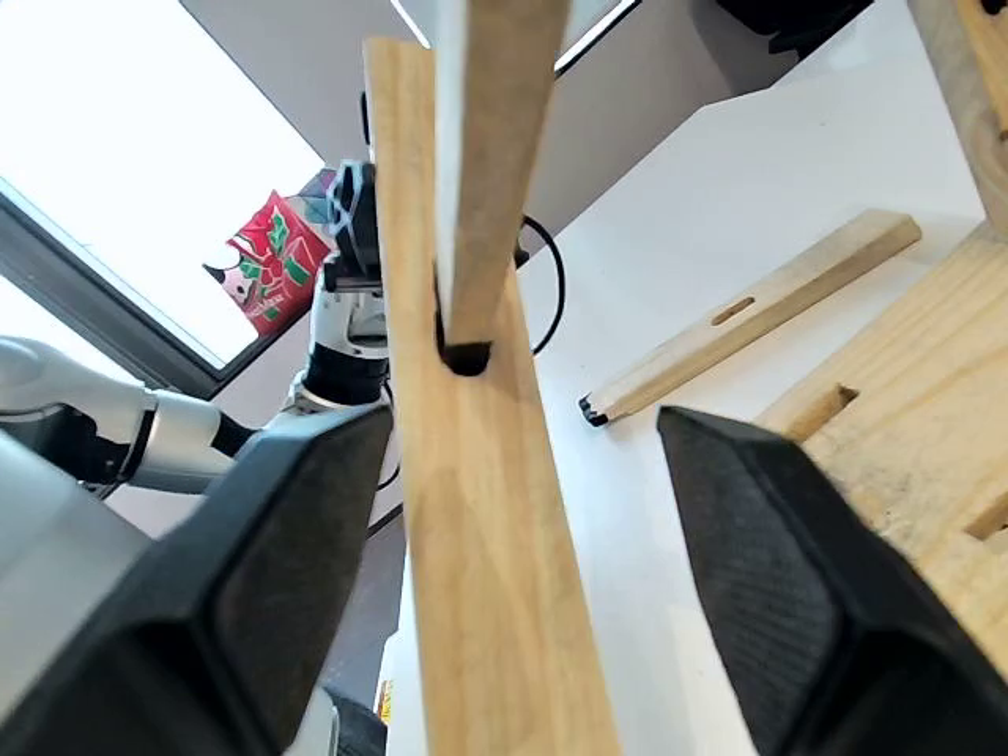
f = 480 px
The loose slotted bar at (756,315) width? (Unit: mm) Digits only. 33
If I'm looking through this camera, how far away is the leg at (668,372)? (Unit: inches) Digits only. 13.8
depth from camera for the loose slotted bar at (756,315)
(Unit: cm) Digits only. 31.8
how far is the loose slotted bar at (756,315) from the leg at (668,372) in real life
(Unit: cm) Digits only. 6.8
